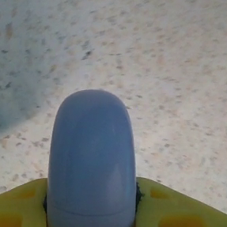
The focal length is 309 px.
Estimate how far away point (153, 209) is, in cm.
6.8
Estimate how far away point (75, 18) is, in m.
0.154
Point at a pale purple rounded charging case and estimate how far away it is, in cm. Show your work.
Position in the image: (91, 155)
Edges: (47, 181), (135, 181)
Size in the image = 135 - 47 = 88 px
Physical size: about 1.9 cm
Depth = focal length * physical size / size in the image = 309 * 1.9 / 88 = 6.7 cm
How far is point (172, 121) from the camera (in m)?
0.200
